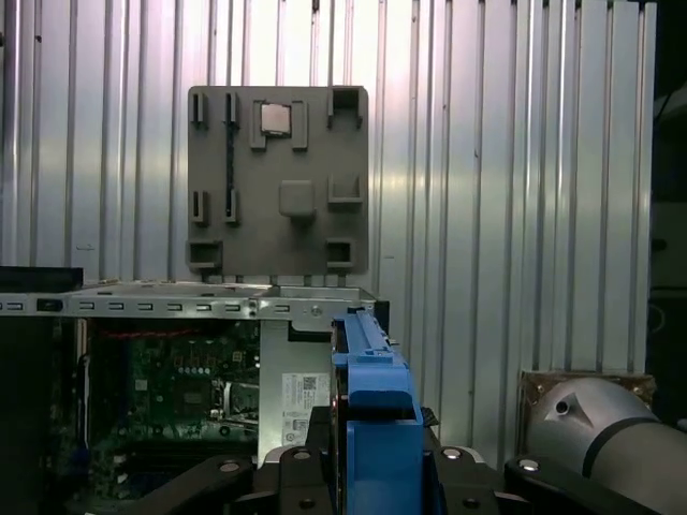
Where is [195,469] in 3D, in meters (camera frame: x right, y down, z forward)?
(-0.037, 0.053, 0.108)

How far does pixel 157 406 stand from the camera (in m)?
0.48

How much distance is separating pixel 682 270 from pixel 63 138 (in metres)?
1.21

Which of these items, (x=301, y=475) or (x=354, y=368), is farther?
(x=354, y=368)

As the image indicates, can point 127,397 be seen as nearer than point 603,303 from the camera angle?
Yes

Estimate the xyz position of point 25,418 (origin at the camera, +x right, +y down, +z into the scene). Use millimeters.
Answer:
(-319, 157, 424)

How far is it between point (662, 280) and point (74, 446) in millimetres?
1163

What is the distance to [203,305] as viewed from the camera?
32.5cm

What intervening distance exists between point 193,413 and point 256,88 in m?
0.38

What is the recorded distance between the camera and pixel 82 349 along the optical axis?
0.46 meters

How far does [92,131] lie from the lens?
19.30 inches

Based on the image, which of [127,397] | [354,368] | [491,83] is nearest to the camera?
[354,368]

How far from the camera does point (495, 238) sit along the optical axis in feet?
1.67

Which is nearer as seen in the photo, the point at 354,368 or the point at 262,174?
the point at 354,368

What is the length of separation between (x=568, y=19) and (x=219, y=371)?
1.940 ft

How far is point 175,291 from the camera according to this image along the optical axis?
370mm

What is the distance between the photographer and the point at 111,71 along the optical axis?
491 mm

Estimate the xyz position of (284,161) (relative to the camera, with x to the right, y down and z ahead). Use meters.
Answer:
(-0.066, -0.118, 0.490)

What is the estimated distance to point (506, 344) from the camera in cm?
51.1

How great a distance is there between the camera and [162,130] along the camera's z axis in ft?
1.62

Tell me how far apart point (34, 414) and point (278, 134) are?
0.40 m

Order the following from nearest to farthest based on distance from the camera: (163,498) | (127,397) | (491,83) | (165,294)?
(163,498), (165,294), (127,397), (491,83)

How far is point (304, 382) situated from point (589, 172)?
16.86 inches
